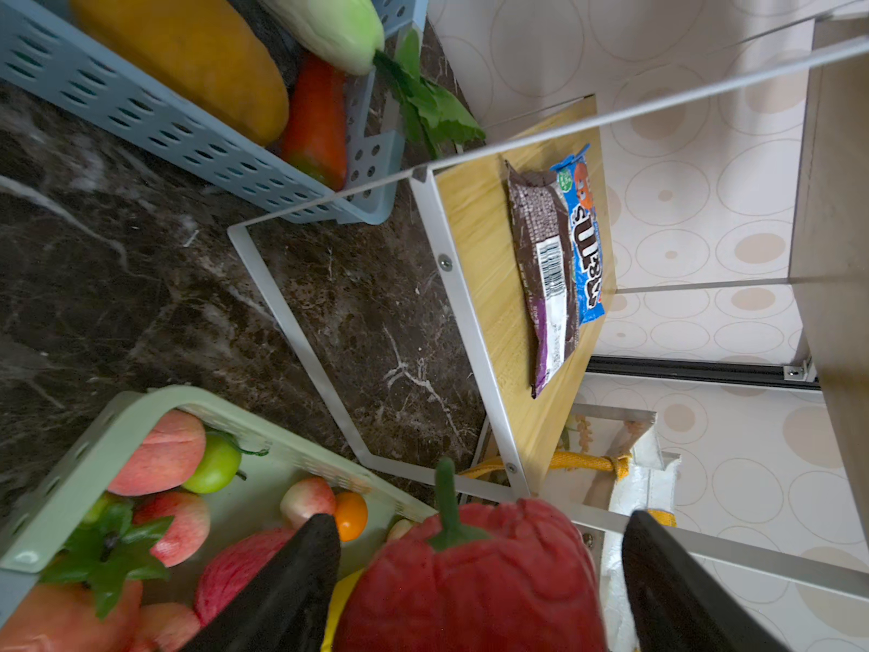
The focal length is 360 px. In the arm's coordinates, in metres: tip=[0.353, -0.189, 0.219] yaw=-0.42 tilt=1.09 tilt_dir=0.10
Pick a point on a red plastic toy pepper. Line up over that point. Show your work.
Red plastic toy pepper: at (487, 582)
Where the gripper would land: (188, 438)
Error right in the picture ≈ -0.016 m, ignoring height (the point only appears right of the landing spot because of the viewpoint)
Error up in the picture ≈ 0.003 m
Picture right, in the arm's axes = (cos(yaw), sin(yaw)) = (cos(-0.42), sin(-0.42)) = (0.913, -0.408)
Picture up, in the arm's axes = (-sin(yaw), cos(yaw)) = (0.408, 0.913)
Move = error right × picture right + error up × picture up = -0.016 × (0.913, -0.408) + 0.003 × (0.408, 0.913) = (-0.013, 0.009) m
New position = tip + move = (0.353, -0.189) + (-0.013, 0.009) = (0.340, -0.180) m
Distance to move = √((-0.013)² + 0.009²) = 0.016 m
Lined up before moving (within 0.02 m)? 0.016 < 0.02, so yes
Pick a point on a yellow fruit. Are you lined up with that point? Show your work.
Yellow fruit: at (190, 42)
Where the gripper would land: (188, 438)
Error right in the picture ≈ -0.004 m
Error up in the picture ≈ 0.169 m
Picture right, in the arm's axes = (cos(yaw), sin(yaw)) = (cos(-0.42), sin(-0.42)) = (0.913, -0.408)
Picture up, in the arm's axes = (-sin(yaw), cos(yaw)) = (0.408, 0.913)
Move = error right × picture right + error up × picture up = -0.004 × (0.913, -0.408) + 0.169 × (0.408, 0.913) = (0.065, 0.156) m
New position = tip + move = (0.353, -0.189) + (0.065, 0.156) = (0.418, -0.033) m
Distance to move = √(0.065² + 0.156²) = 0.169 m
Lined up (within 0.02 m)? 0.169 ≥ 0.02, so no
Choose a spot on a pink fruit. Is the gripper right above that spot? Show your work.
Pink fruit: at (183, 506)
Where the gripper would land: (188, 438)
Error right in the picture ≈ 0.003 m
Error up in the picture ≈ -0.036 m
Picture right, in the arm's axes = (cos(yaw), sin(yaw)) = (cos(-0.42), sin(-0.42)) = (0.913, -0.408)
Picture up, in the arm's axes = (-sin(yaw), cos(yaw)) = (0.408, 0.913)
Move = error right × picture right + error up × picture up = 0.003 × (0.913, -0.408) + (-0.036) × (0.408, 0.913) = (-0.012, -0.034) m
New position = tip + move = (0.353, -0.189) + (-0.012, -0.034) = (0.341, -0.223) m
Distance to move = √((-0.012)² + (-0.034)²) = 0.036 m
Lined up (within 0.02 m)? 0.036 ≥ 0.02, so no
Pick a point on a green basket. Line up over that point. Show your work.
Green basket: at (85, 478)
Where the gripper would land: (188, 438)
Error right in the picture ≈ -0.042 m
Error up in the picture ≈ 0.003 m
Picture right, in the arm's axes = (cos(yaw), sin(yaw)) = (cos(-0.42), sin(-0.42)) = (0.913, -0.408)
Picture up, in the arm's axes = (-sin(yaw), cos(yaw)) = (0.408, 0.913)
Move = error right × picture right + error up × picture up = -0.042 × (0.913, -0.408) + 0.003 × (0.408, 0.913) = (-0.037, 0.020) m
New position = tip + move = (0.353, -0.189) + (-0.037, 0.020) = (0.316, -0.169) m
Distance to move = √((-0.037)² + 0.020²) = 0.042 m
Lined up before moving (within 0.02 m)? 0.042 ≥ 0.02, so no
